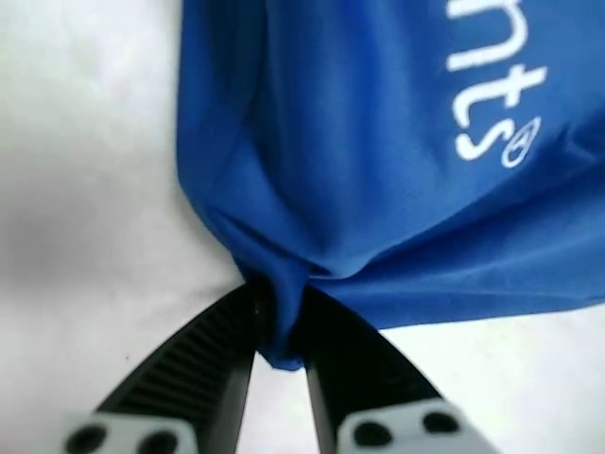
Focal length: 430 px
the surface at x=333, y=294 farther than the surface at x=187, y=39 by: 3 centimeters
the surface at x=446, y=211 camera distance: 11 centimeters
which nearer the surface at x=265, y=338 or the surface at x=400, y=354: the surface at x=400, y=354
range to the surface at x=110, y=264: 12 centimeters
Distance (the surface at x=446, y=211, the surface at x=110, y=264): 9 centimeters
Euclidean the surface at x=67, y=152–the surface at x=187, y=39: 4 centimeters
the surface at x=67, y=152 z-depth: 10 centimeters
